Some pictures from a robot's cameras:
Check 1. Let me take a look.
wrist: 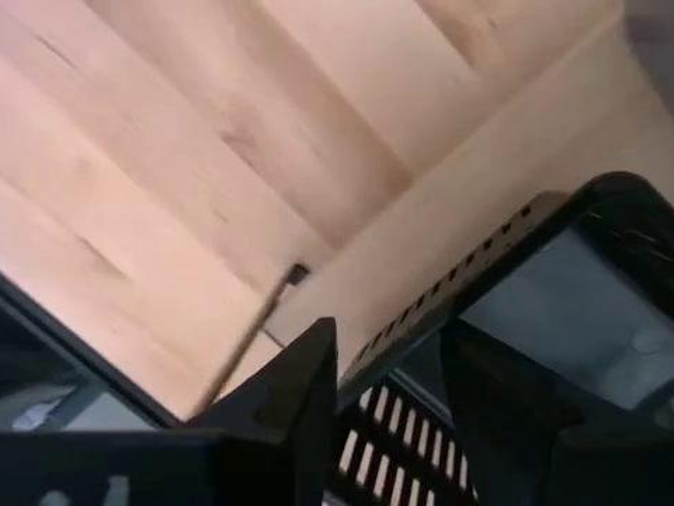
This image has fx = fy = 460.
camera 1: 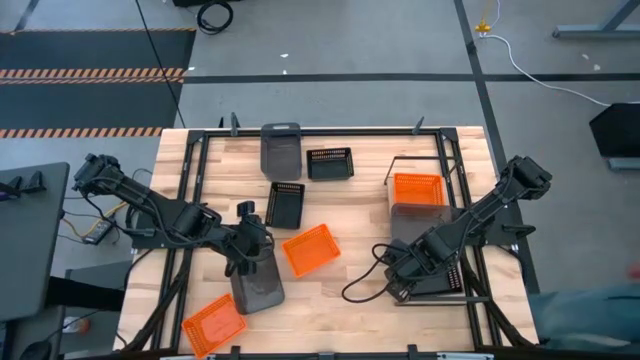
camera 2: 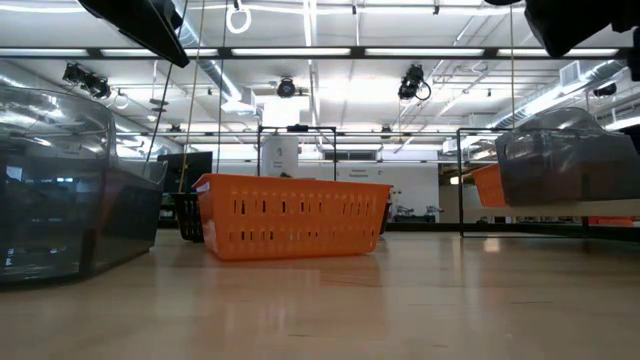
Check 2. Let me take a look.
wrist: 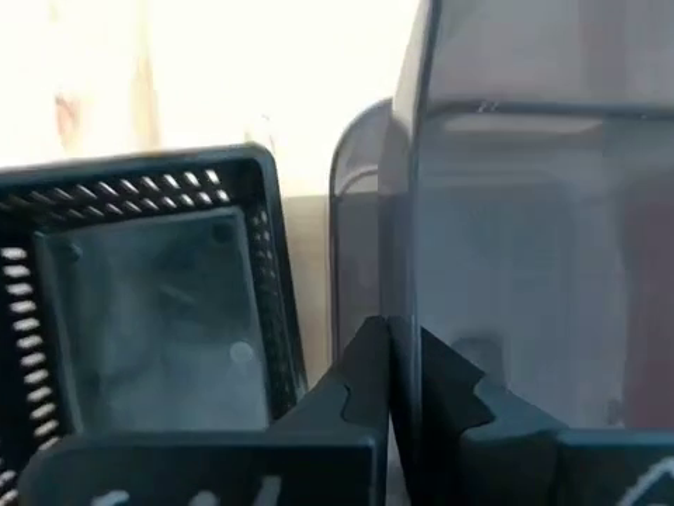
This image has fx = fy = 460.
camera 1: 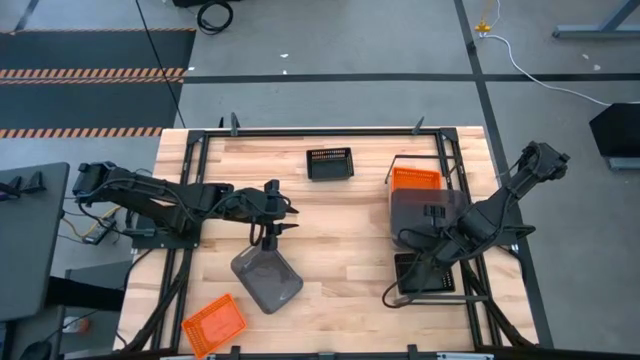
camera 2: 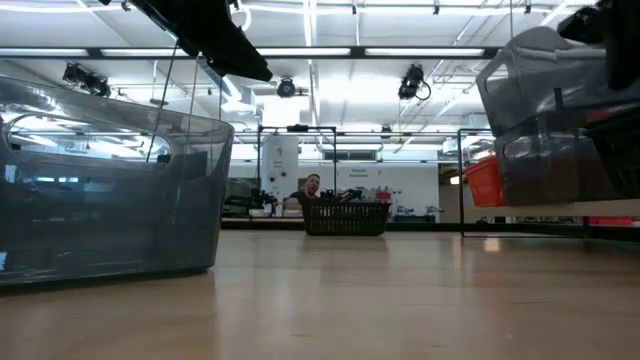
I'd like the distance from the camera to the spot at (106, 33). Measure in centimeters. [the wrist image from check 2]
23.9 centimeters

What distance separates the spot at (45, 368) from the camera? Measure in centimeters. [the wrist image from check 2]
19.7 centimeters

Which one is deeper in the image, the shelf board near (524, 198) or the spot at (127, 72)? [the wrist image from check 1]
The spot at (127, 72)

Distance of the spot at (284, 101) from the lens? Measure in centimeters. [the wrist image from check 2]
25.2 centimeters

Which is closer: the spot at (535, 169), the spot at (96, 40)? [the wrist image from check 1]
The spot at (535, 169)

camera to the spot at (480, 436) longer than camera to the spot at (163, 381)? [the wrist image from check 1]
No

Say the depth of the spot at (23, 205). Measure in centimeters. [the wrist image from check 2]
15.7 centimeters

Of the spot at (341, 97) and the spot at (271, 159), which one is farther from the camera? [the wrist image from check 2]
The spot at (341, 97)

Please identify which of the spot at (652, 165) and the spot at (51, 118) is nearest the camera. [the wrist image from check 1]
The spot at (652, 165)

